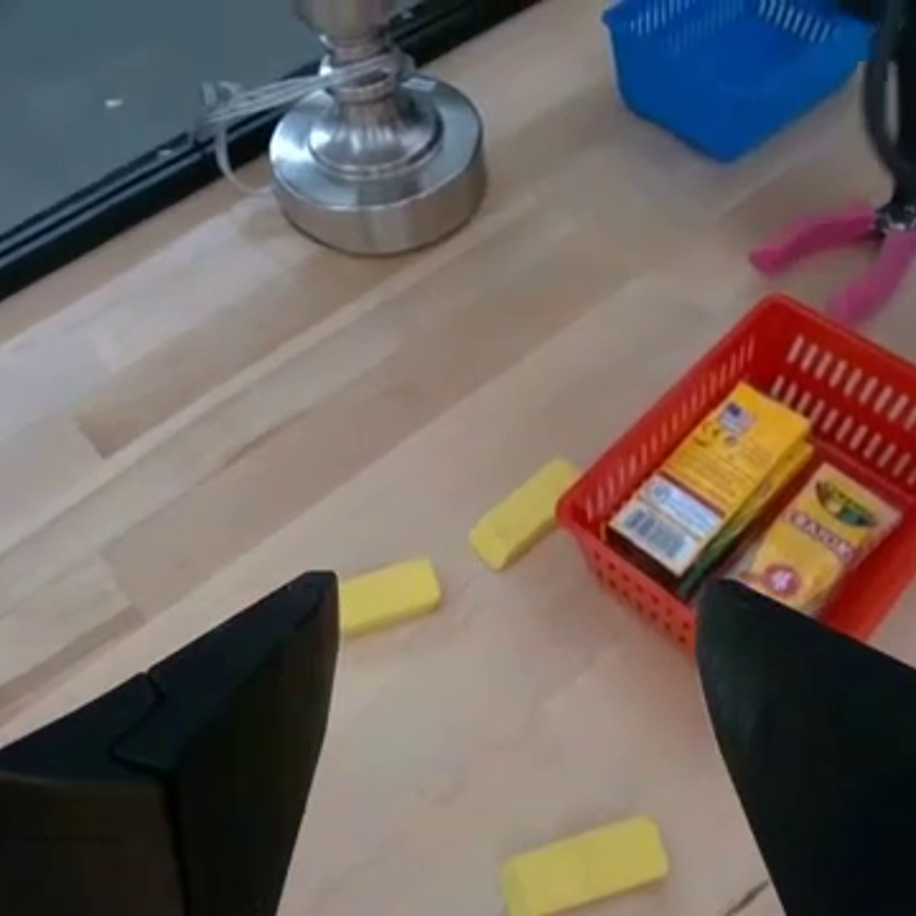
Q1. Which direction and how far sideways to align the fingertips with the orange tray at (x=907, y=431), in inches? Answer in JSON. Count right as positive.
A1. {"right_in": 7.6}

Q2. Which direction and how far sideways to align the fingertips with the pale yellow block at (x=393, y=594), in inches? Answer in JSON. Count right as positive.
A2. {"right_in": -1.2}

